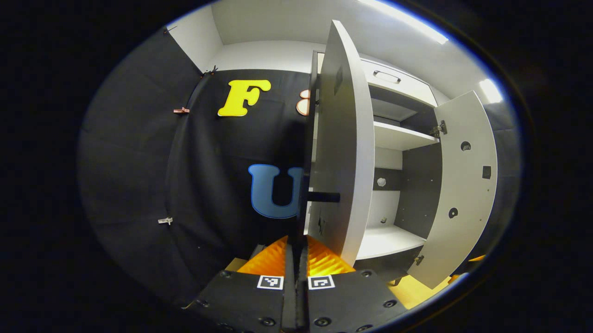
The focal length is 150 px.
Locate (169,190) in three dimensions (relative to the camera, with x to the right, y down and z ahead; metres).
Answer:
(-0.701, 0.137, 0.596)

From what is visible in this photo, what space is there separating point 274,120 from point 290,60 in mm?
543

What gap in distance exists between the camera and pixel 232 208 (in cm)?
65.5

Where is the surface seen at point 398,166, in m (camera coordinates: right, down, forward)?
(0.462, -0.012, 0.550)

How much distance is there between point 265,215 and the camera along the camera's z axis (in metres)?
0.651

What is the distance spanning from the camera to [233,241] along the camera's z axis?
644 millimetres

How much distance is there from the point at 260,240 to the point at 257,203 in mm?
224

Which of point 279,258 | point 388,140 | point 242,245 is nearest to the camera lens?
point 279,258

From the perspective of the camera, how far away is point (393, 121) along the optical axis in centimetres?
53.2

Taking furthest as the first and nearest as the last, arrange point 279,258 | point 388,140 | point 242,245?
1. point 242,245
2. point 388,140
3. point 279,258

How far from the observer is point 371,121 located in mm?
101

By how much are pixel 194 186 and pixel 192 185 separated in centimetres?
1.4

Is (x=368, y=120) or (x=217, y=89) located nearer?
(x=368, y=120)

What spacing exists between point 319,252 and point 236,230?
0.692 meters

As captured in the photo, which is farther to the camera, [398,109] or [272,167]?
[272,167]

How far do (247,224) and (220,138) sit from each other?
0.508m

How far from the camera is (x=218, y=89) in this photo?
68.7cm

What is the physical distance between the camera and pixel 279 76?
28.16 inches

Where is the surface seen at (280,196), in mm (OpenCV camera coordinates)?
(-67, 145, 660)

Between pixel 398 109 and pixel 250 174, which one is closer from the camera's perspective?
pixel 398 109

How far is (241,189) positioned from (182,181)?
361 millimetres

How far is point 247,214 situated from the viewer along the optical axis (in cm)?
65.3

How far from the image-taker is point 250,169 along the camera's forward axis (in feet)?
2.190
